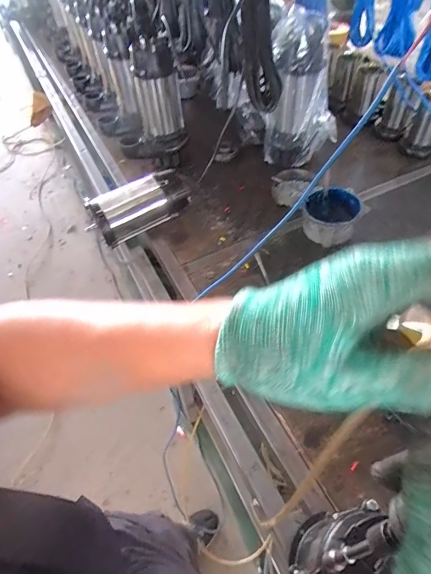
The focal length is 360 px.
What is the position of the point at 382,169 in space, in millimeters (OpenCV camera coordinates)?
(566, -397, 1209)

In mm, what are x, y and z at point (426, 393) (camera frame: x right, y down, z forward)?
(87, 44, 147)

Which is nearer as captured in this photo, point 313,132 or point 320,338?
point 320,338

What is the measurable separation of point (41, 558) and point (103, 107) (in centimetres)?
151.0

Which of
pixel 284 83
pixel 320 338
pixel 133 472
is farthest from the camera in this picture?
pixel 133 472

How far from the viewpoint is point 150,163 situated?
1.171 meters

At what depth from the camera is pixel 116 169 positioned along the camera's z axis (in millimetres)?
1253

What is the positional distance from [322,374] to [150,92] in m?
1.079

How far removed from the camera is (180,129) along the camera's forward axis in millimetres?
1157

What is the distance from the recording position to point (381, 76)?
3.939ft

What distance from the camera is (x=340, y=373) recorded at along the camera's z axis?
16.4cm

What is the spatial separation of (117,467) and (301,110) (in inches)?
55.78

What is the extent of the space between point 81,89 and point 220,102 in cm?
117.8

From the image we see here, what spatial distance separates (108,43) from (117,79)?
0.127 metres

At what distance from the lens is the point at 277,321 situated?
0.609 ft

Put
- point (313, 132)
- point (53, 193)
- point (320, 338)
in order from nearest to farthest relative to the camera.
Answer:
1. point (320, 338)
2. point (313, 132)
3. point (53, 193)

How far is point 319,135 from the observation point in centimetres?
114.6

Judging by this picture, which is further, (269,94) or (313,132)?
(313,132)

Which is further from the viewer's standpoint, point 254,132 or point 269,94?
point 254,132

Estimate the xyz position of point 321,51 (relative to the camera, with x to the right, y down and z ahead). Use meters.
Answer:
(0.282, -0.625, 0.947)

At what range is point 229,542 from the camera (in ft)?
4.050

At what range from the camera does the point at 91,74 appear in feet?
4.788

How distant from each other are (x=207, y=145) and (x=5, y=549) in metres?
1.218
